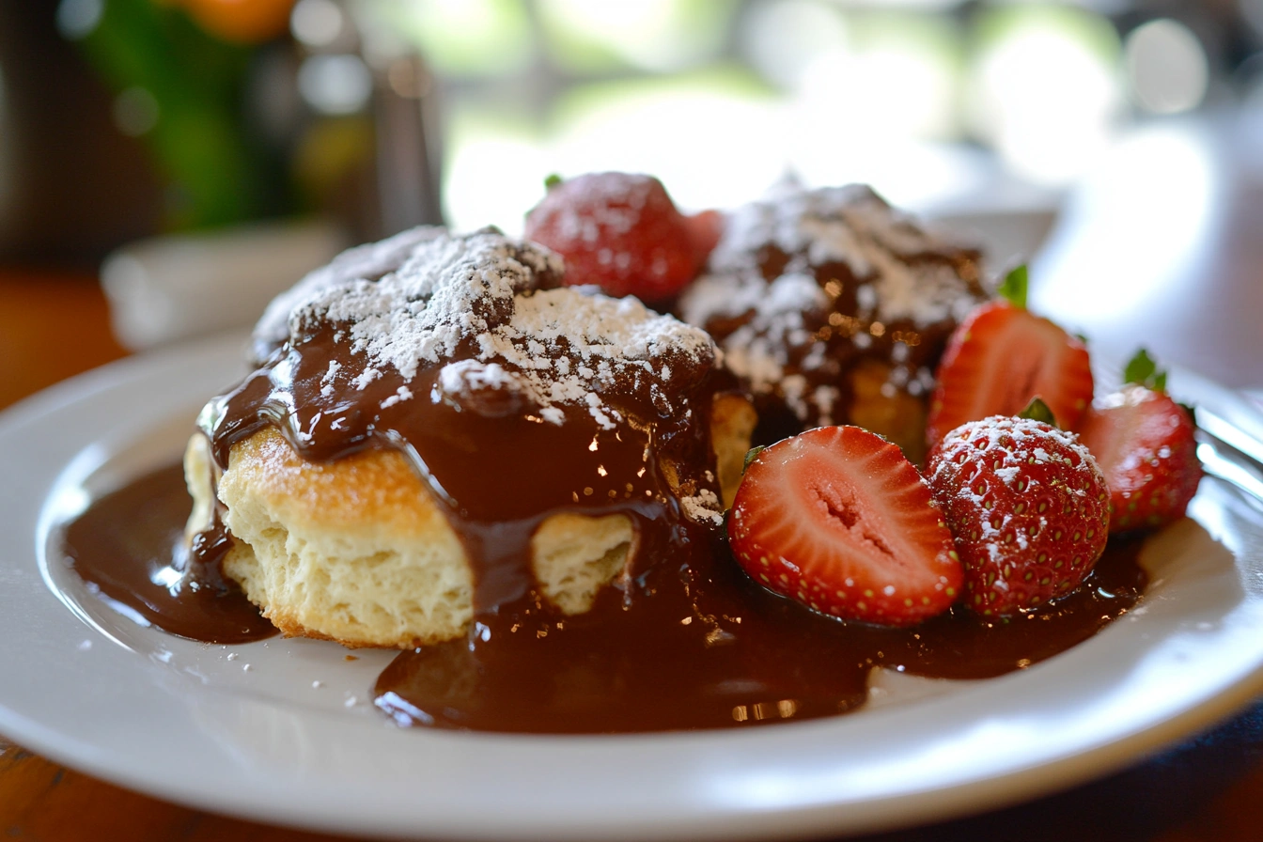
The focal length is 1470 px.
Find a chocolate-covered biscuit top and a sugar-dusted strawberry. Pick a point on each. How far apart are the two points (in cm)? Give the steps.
Chocolate-covered biscuit top: at (489, 392), depth: about 22.9 cm
Sugar-dusted strawberry: at (844, 528), depth: about 23.6 cm
Offset in the image plane: about 6.0 cm
Depth offset = 23.6 - 22.9 = 0.7 cm
Distance = sqrt(offset in the image plane^2 + depth offset^2) = sqrt(6.0^2 + 0.7^2) = 6.0 cm
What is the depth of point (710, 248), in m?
0.318
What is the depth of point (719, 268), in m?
0.310
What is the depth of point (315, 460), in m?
0.236
